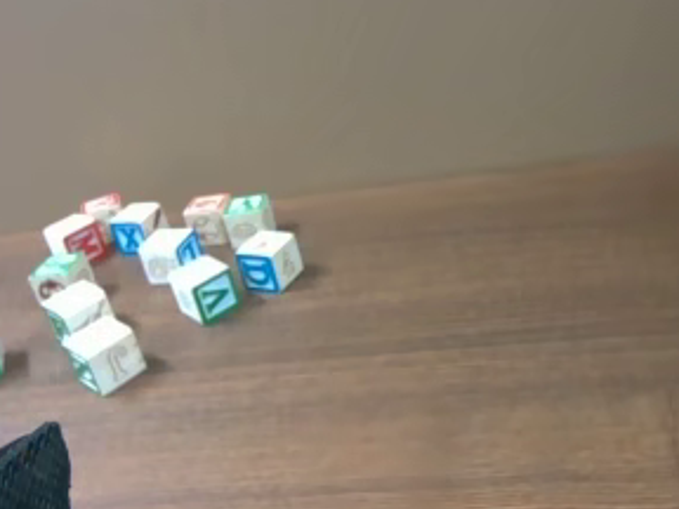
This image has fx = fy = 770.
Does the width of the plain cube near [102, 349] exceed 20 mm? yes
